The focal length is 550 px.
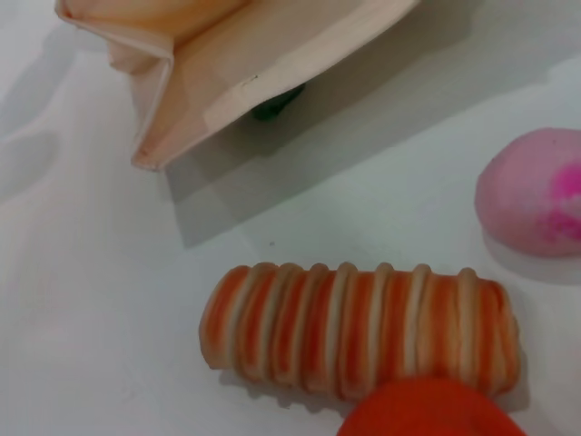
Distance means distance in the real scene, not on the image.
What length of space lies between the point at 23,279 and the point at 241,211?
0.15m

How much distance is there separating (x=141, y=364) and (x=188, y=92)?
0.595 ft

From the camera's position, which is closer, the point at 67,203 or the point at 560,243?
the point at 560,243

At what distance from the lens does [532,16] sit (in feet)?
1.31

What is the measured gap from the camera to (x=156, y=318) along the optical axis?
1.003 ft

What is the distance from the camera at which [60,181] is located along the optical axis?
420 millimetres

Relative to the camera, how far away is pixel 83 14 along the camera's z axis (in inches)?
13.01

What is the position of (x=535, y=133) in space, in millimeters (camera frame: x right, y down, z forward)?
(114, -41, 264)

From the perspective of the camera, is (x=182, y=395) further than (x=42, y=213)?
No

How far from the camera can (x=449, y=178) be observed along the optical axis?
0.32 m

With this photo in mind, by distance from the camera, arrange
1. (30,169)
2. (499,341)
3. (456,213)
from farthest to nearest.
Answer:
(30,169) → (456,213) → (499,341)

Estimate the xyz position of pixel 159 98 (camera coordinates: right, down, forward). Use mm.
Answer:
(-91, -80, 365)

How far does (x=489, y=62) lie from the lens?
1.239 ft

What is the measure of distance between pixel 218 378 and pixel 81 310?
106mm

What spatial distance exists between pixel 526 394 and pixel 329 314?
8.6 centimetres

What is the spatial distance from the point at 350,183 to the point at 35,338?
20.5 centimetres

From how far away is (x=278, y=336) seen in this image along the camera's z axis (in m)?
0.24

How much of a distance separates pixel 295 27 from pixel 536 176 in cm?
19.1

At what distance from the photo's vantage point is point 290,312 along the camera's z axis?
0.24 metres

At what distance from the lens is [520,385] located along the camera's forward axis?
0.758ft

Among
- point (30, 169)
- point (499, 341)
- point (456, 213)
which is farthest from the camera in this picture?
point (30, 169)

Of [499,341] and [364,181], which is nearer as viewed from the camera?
[499,341]

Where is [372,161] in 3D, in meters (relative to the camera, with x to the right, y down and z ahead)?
(0.048, -0.036, 0.344)
